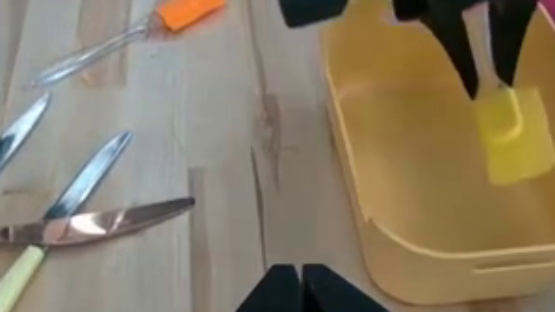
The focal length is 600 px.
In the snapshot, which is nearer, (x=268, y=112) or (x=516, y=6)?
(x=516, y=6)

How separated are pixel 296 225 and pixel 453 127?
0.14m

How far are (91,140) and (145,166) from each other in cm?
4.5

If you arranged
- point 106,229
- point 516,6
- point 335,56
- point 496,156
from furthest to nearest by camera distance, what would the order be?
point 335,56 > point 106,229 > point 496,156 > point 516,6

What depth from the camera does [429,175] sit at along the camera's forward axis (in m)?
0.40

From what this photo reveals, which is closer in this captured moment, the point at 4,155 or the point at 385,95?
the point at 4,155

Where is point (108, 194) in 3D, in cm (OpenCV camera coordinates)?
(-10.9, 2.5, 38.3)

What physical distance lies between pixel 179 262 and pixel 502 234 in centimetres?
19.7

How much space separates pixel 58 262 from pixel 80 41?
200 millimetres

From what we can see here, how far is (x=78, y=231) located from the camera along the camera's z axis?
0.36 metres

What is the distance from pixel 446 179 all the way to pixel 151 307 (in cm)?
20.6

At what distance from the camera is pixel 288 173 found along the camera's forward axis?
0.40 meters

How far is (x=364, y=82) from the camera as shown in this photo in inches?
17.72

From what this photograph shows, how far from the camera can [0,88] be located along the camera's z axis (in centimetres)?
44.0

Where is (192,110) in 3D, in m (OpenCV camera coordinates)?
(-0.062, -0.032, 0.433)

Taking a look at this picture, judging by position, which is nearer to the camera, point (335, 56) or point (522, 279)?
point (522, 279)

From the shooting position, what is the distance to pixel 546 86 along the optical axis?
388 millimetres

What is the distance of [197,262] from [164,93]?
0.474ft

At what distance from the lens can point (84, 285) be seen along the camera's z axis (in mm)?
341

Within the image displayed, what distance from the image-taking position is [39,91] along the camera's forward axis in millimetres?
439

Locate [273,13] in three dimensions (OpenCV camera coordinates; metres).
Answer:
(-0.004, -0.116, 0.506)

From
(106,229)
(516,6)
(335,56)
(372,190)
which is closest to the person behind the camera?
(516,6)

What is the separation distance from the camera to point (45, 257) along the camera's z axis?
35.1 cm
